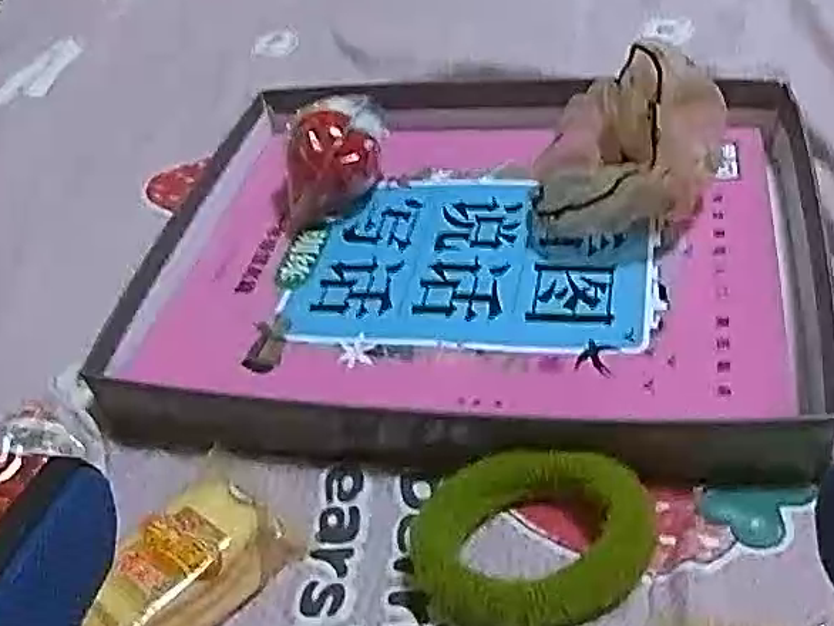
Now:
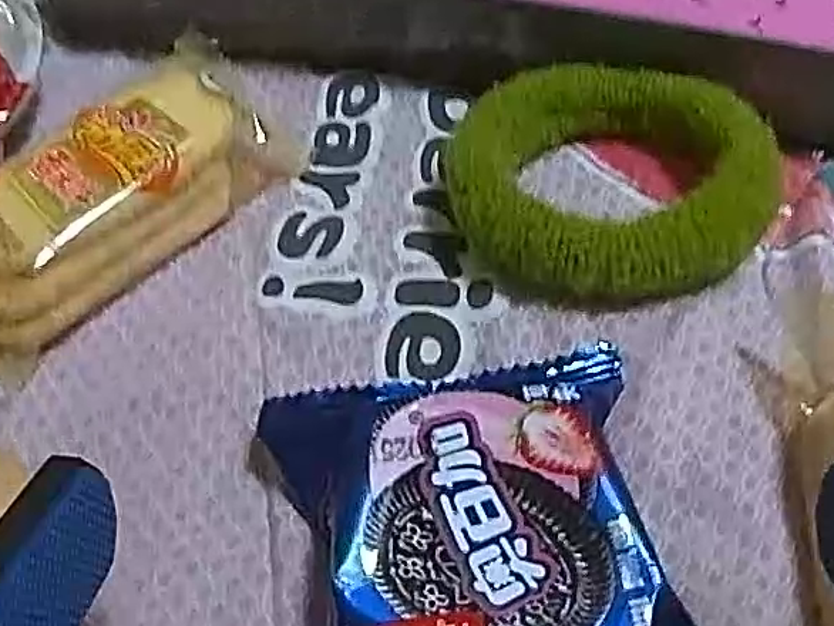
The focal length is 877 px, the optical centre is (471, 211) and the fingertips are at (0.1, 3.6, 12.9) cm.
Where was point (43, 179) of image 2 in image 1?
[127, 574]
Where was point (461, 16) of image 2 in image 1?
[415, 426]
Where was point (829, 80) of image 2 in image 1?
[703, 435]
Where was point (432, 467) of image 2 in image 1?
out of view
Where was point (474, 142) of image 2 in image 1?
[429, 528]
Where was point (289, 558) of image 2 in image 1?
out of view
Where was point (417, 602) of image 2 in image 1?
out of view
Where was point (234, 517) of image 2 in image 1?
out of view
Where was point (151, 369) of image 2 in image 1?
out of view
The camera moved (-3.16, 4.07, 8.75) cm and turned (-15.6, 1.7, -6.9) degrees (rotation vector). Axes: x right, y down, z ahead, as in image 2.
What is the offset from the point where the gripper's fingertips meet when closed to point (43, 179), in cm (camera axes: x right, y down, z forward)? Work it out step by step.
Match in image 1: (127, 574)
Lens distortion: too large to triangulate
Depth by eye ~ 19.3 cm
Right of the camera ~ -10.3 cm
Down from the camera ~ -0.8 cm
From the fingertips = (right, down, depth) - fingertips = (-10.3, -0.8, 19.3) - (0.1, 3.6, 12.9) = (-10.4, -4.4, 6.4) cm
Between the fingers? no
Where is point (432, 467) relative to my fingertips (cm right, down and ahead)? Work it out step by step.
Match in image 1: out of view, so can't triangulate
Depth by eye ~ 14.6 cm
Right of the camera = (x - centre x) * depth / focal length = (432 - 471) * 14.6 / 877 = -0.6 cm
Down from the camera = (y - centre y) * depth / focal length = (467 - 211) * 14.6 / 877 = 4.3 cm
From the fingertips = (right, down, depth) - fingertips = (-0.6, 4.3, 14.6) - (0.1, 3.6, 12.9) = (-0.7, 0.7, 1.7) cm
Between the fingers? maybe
